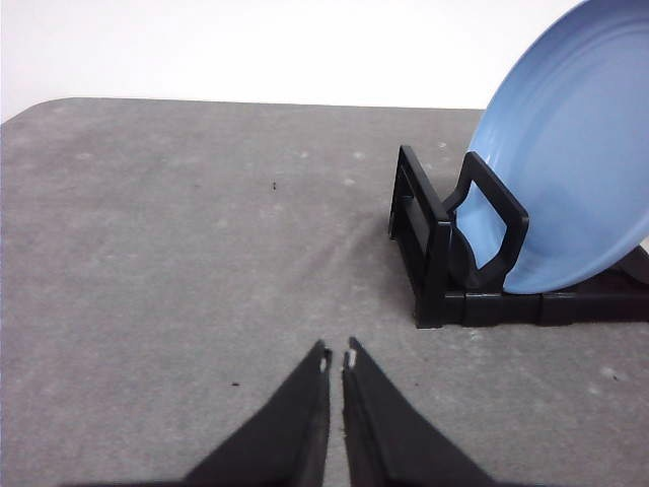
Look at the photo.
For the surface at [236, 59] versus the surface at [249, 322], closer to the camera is the surface at [249, 322].
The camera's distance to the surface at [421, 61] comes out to 679 mm.
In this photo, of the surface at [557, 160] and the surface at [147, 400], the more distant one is the surface at [557, 160].
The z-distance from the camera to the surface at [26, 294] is 310 mm.
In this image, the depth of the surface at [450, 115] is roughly 689 mm.
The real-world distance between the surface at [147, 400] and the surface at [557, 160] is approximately 299 mm.
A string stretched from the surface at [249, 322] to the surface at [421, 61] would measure 529 mm.
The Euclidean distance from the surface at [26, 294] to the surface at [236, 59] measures 470 mm.
